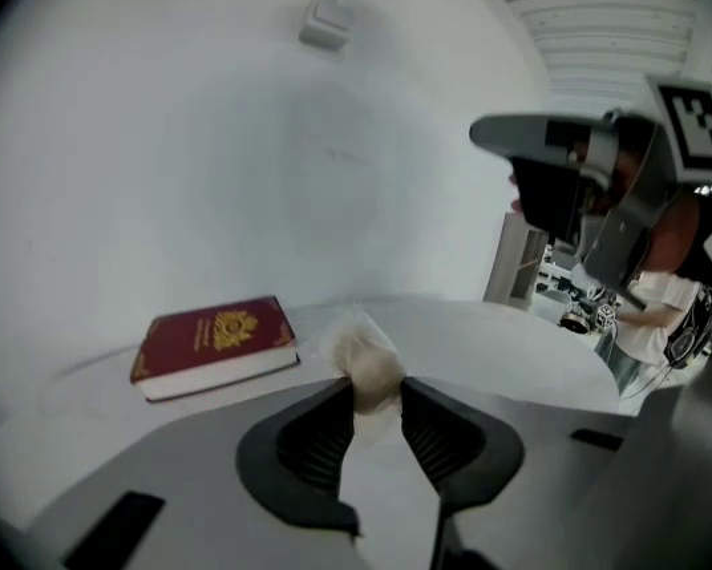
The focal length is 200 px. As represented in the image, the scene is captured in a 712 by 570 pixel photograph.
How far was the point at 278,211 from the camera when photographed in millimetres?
330

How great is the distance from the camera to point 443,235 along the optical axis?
0.597 m

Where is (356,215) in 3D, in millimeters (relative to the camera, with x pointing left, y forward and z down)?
(0, 413, -147)

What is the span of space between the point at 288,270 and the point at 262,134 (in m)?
0.242

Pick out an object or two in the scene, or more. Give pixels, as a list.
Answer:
- beige makeup sponge [367, 366]

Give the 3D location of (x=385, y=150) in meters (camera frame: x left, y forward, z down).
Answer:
(-0.061, 0.387, -0.295)

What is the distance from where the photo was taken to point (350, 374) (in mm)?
100

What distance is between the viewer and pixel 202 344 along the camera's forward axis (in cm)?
23.3

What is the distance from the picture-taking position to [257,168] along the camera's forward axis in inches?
11.13

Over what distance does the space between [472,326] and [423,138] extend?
1.568 feet

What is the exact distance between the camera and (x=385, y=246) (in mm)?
486

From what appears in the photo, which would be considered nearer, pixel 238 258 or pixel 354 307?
pixel 238 258

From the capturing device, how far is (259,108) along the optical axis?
0.797ft

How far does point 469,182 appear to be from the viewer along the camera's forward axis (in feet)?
1.908

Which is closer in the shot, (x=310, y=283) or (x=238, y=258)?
(x=238, y=258)

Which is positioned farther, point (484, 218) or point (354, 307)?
point (484, 218)

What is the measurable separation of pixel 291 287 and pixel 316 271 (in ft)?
0.199

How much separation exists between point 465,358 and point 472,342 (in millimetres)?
58
